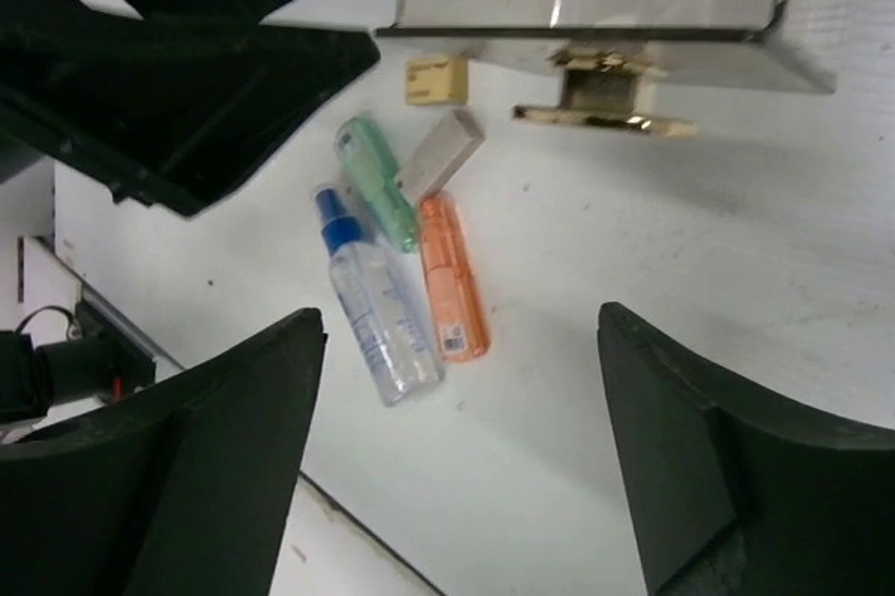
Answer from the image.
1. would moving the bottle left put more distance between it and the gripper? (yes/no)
yes
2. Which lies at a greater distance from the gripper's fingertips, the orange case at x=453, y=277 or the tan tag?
tan tag
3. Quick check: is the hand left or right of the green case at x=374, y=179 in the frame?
right
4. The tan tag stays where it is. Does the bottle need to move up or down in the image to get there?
up
